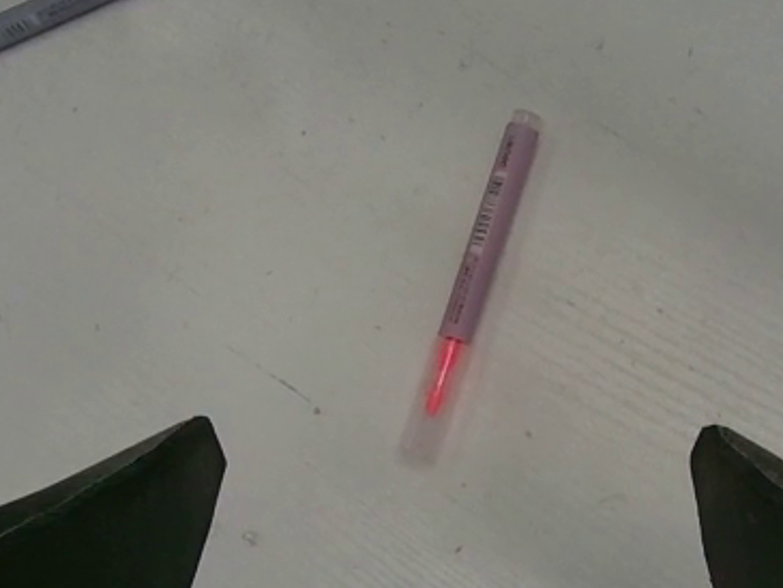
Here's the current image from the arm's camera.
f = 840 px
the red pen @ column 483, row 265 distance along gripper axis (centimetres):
11.4
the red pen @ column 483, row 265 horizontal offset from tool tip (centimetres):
0.4 right
